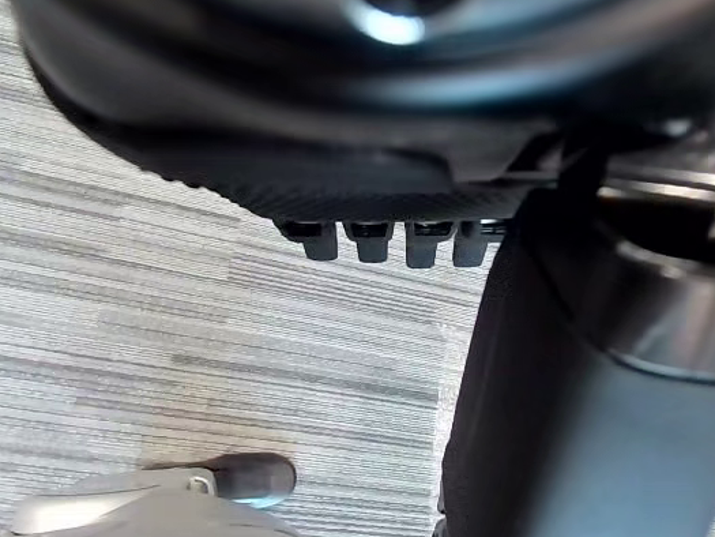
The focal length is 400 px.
The estimated depth of the surface at (300, 476) from the camera is 513 mm.
Between the surface at (542, 27) and the surface at (123, 232), the lens is nearest to the surface at (542, 27).
The distance between the camera and the surface at (349, 503) comes out to 512 mm.
The range from the camera to the surface at (155, 18) is 40 mm.
The range from the camera to the surface at (661, 331) is 33 mm.
